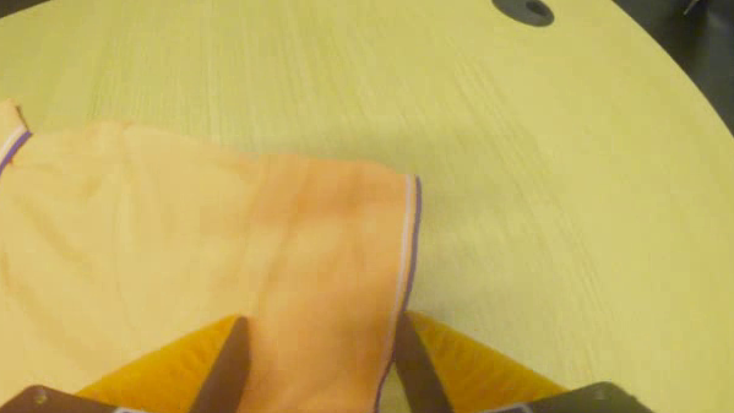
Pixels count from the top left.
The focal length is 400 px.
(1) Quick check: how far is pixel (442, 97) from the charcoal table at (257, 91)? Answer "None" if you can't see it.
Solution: None
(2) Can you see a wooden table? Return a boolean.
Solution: True
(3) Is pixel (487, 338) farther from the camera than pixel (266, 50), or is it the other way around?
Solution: Pixel (266, 50).
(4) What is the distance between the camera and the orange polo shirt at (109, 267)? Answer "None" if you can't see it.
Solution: Approx. 14.5cm.
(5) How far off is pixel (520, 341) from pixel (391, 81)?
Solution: Approx. 16.4cm.
